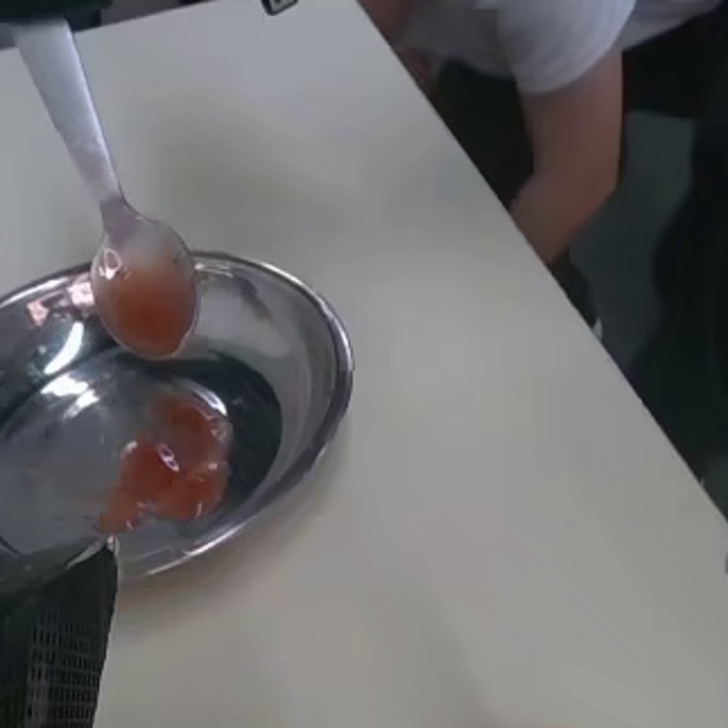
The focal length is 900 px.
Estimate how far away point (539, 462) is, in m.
0.245
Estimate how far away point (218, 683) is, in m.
0.211
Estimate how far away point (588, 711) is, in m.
0.194
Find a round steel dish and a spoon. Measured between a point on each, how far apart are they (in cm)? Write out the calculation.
Round steel dish: at (3, 432), depth ≈ 27.5 cm
Spoon: at (143, 276), depth ≈ 23.6 cm
Offset across the image ≈ 6.5 cm
Depth offset = 27.5 − 23.6 = 3.9 cm
Total distance = √(offset across the image² + depth offset²) = √(6.5² + 3.9²) = 7.6 cm
